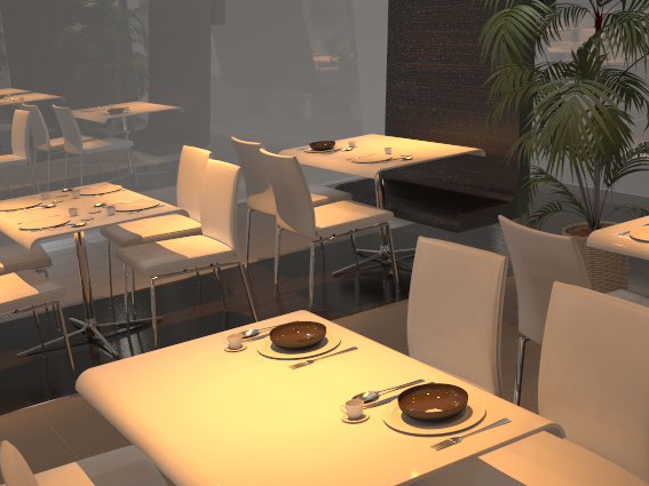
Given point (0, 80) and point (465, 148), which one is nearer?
point (465, 148)

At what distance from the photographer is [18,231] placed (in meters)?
4.90

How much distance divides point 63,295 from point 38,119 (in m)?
2.98

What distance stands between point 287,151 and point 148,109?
1808 mm

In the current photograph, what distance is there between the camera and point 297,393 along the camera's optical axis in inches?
103

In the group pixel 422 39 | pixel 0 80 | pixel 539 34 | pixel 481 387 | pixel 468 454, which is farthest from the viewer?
pixel 0 80

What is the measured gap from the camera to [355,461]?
224 cm

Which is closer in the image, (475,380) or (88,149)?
(475,380)

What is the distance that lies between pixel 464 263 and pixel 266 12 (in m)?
5.37

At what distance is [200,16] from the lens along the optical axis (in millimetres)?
7905

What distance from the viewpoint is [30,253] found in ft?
18.1

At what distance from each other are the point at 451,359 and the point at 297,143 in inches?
212

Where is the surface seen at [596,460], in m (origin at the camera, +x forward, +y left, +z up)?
(2.70, -0.71, -0.57)

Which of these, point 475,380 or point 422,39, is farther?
point 422,39

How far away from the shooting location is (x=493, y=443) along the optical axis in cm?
225

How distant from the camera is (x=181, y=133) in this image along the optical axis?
800 cm

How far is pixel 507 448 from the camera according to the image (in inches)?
110

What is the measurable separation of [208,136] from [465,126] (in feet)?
8.44

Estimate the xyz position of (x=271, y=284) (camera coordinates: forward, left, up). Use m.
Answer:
(6.18, 0.32, -0.25)

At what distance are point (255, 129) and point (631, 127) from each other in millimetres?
3006

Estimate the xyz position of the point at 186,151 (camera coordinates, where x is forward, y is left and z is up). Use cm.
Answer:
(608, 83, 55)

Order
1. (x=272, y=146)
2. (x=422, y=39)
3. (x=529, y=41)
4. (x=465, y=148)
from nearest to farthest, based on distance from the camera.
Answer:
(x=529, y=41) → (x=465, y=148) → (x=422, y=39) → (x=272, y=146)

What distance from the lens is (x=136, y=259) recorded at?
5.18 meters
